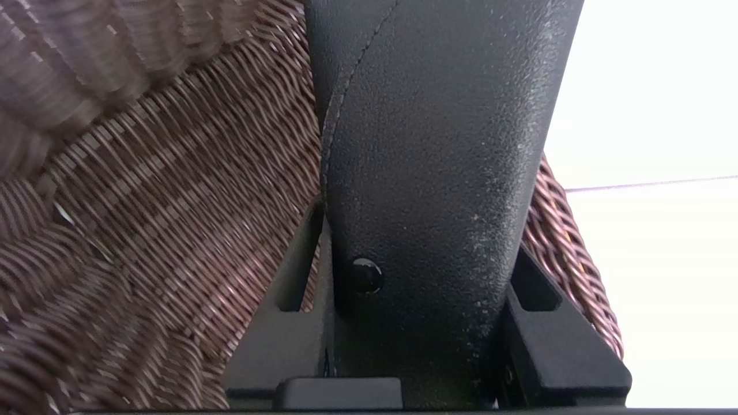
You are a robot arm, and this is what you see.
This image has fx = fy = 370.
Looking at the spot at [151, 23] and the flat black pouch at [426, 144], what sits nearer the lens is the flat black pouch at [426, 144].
The spot at [429, 372] sits 0.093 m from the camera.
From the lens, the spot at [483, 195] is about 0.074 m away.
The z-distance from the camera to the spot at [602, 331] is 0.199 m.
The distance between the lens and the spot at [149, 365] is 0.137 m.
The spot at [515, 49] has a depth from the camera of 0.064 m.
The spot at [375, 138] sits 0.074 m from the camera.
